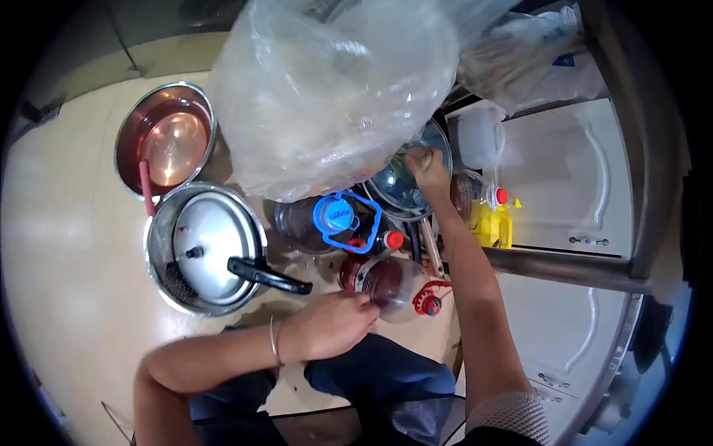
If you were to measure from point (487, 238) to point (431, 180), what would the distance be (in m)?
0.392

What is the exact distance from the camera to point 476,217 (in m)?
0.617

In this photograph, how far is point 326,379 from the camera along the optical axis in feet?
1.719

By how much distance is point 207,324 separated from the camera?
54.3 cm

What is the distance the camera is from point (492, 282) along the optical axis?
0.280m

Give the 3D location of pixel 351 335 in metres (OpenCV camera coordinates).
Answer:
(0.002, 0.118, 0.234)

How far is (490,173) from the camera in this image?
705 millimetres

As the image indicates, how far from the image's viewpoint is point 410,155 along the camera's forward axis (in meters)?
0.441

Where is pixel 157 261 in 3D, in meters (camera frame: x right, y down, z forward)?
(-0.458, 0.077, 0.399)

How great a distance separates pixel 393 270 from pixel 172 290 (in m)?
0.561

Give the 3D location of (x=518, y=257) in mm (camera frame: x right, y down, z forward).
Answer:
(315, 53, 338)

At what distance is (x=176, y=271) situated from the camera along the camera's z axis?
18.47 inches

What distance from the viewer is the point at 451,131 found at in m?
0.710

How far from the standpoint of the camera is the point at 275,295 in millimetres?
606
